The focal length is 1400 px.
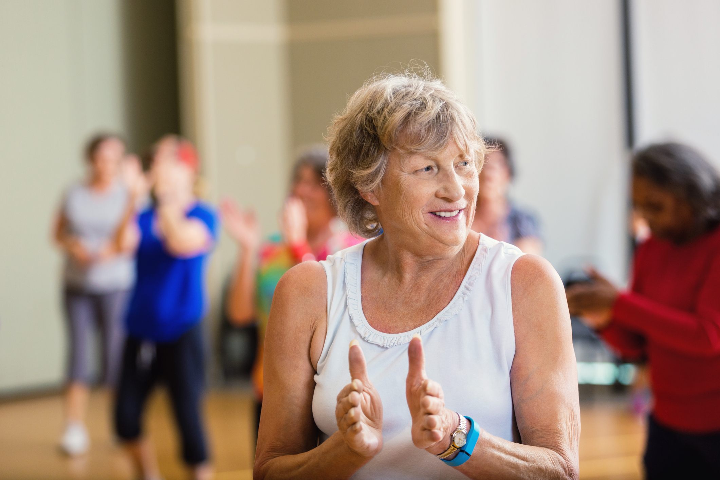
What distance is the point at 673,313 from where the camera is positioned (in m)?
3.97

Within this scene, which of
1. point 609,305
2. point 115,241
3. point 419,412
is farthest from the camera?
point 115,241

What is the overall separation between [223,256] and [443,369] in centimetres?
854

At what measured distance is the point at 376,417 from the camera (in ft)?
7.98

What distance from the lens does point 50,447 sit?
7977 millimetres

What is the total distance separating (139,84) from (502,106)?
3.38m

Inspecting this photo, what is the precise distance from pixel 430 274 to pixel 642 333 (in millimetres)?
1752

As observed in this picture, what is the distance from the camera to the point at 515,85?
35.8 feet

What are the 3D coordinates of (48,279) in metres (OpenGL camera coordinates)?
(-2.54, -0.32, -11.35)

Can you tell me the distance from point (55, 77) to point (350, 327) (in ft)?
30.0

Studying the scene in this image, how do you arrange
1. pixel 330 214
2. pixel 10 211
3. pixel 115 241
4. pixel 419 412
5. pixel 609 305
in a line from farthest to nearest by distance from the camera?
pixel 10 211 > pixel 115 241 > pixel 330 214 > pixel 609 305 > pixel 419 412

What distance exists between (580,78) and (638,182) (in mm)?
6332

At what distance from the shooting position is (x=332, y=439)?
2.52 metres

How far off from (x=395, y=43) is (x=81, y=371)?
4189 millimetres

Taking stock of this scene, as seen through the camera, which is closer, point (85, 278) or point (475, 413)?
point (475, 413)

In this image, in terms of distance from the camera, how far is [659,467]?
4.24 metres

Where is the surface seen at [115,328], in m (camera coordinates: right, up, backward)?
(-1.52, -0.55, -8.66)

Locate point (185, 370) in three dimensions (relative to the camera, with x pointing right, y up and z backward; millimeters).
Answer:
(-748, -561, -5984)

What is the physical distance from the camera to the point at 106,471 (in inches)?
277

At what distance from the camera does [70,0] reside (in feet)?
37.9

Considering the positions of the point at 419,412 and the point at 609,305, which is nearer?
the point at 419,412

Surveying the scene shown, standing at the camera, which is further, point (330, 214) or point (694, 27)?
point (694, 27)

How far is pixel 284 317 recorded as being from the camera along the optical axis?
2.87 meters
